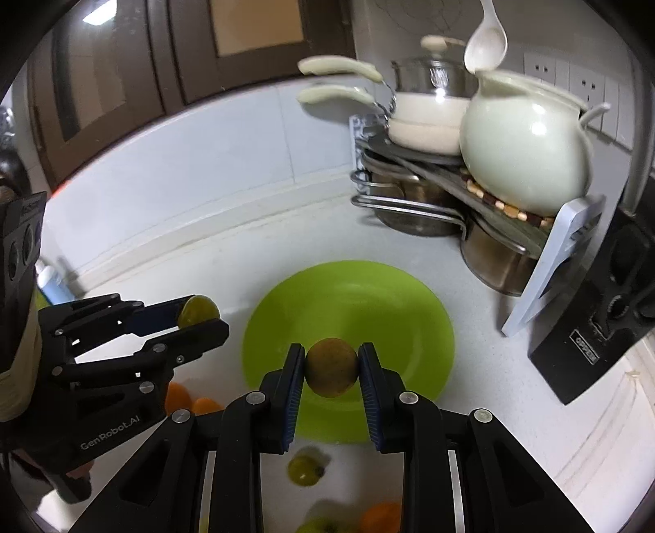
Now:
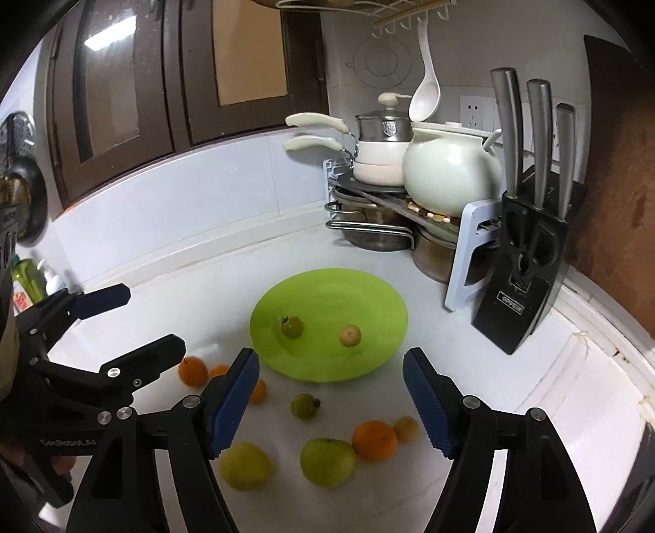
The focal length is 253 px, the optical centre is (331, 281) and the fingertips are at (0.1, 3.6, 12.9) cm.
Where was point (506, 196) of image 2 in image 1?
[621, 209]
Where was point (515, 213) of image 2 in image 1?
[632, 241]
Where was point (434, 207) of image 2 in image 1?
[506, 195]
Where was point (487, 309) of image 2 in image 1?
[553, 345]
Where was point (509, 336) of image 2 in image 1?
[570, 384]
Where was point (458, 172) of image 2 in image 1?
[545, 150]
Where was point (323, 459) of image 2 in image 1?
out of view
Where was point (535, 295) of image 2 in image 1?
[617, 348]
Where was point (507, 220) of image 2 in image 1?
[616, 246]
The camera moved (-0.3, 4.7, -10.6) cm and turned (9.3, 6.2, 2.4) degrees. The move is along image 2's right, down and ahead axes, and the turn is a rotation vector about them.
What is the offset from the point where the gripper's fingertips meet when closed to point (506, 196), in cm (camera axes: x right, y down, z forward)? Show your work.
Same point in image 1: (621, 209)
Lens distortion: too large to triangulate
Depth by eye ≈ 20.6 cm
Right of the camera ≈ 18.2 cm
Down from the camera ≈ -8.9 cm
From the fingertips = (right, down, depth) − fingertips = (18.2, -8.9, 20.6) − (0.1, 3.6, 12.9) = (18.1, -12.5, 7.7) cm
Is that point where the fingertips would close? no
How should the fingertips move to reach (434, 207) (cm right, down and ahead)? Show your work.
Same point in image 1: (506, 195)
Lens distortion: too large to triangulate
Depth by eye ≈ 31.5 cm
Right of the camera ≈ 14.1 cm
Down from the camera ≈ -10.1 cm
From the fingertips = (right, down, depth) − fingertips = (14.1, -10.1, 31.5) − (0.1, 3.6, 12.9) = (14.0, -13.7, 18.6) cm
Is that point where the fingertips would close? no
